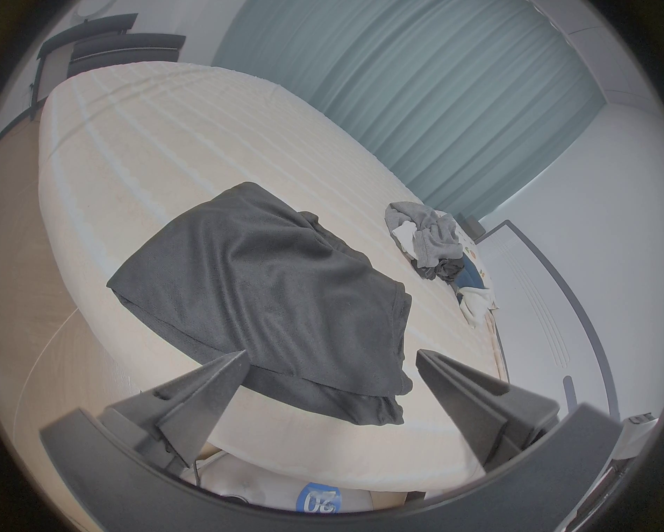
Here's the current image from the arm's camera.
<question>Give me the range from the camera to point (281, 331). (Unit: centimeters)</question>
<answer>14.5 centimetres</answer>
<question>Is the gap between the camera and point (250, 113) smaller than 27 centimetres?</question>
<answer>no</answer>
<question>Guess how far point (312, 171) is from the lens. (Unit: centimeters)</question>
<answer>39.1 centimetres</answer>
